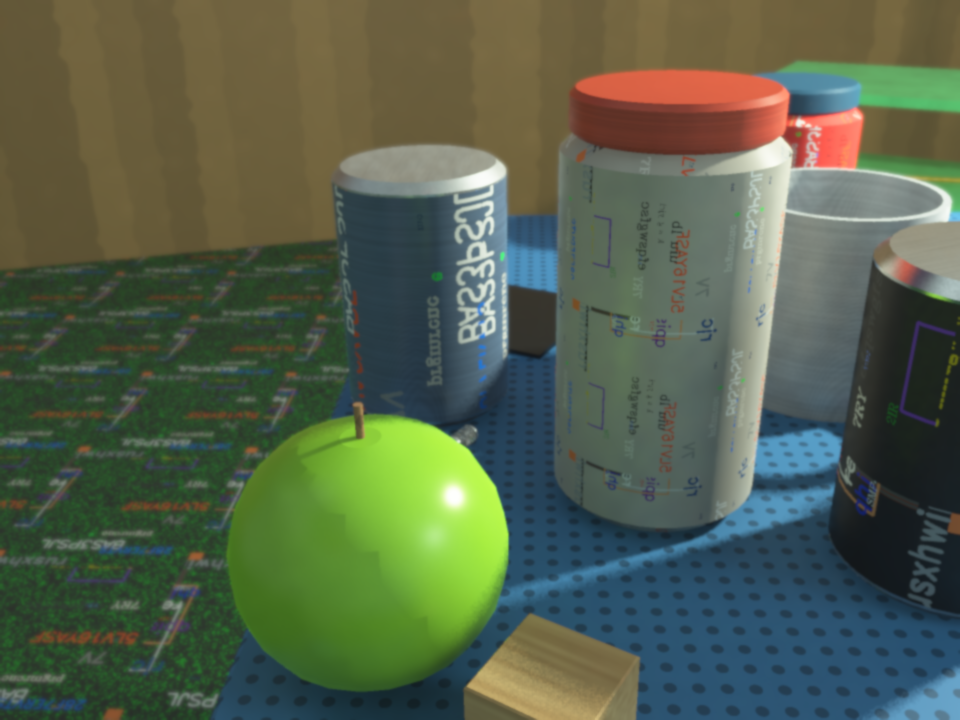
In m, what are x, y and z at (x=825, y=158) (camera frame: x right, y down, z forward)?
(0.208, -0.122, 0.565)

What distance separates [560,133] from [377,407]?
3273 mm

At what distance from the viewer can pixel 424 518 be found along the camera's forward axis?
24.2cm

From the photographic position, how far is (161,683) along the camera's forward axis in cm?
147.8

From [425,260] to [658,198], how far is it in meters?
0.120

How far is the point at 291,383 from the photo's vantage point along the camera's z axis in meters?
2.424

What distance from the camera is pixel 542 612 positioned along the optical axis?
0.302m

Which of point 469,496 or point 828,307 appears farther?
point 828,307

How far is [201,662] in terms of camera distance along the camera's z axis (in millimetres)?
1518

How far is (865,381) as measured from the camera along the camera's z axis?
29.3 centimetres

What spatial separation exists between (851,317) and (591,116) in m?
0.166

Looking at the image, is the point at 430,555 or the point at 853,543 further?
the point at 853,543

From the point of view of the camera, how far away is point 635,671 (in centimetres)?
23.8

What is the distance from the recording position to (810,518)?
1.135ft

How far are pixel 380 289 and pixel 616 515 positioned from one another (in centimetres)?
13.3

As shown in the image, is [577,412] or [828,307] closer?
[577,412]

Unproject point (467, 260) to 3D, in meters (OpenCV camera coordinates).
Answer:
(-0.005, -0.041, 0.381)

